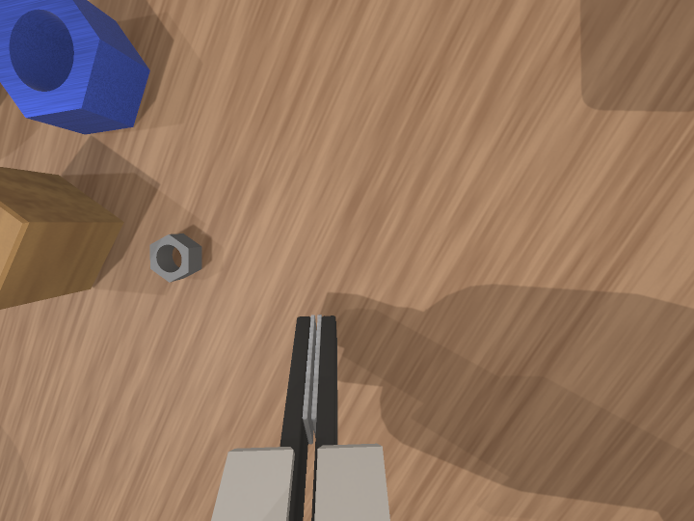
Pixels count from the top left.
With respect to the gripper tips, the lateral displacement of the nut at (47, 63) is 10 cm to the left.
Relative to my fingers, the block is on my left.
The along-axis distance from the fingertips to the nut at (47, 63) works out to 6 cm.
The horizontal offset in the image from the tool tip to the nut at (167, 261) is 6 cm to the left.
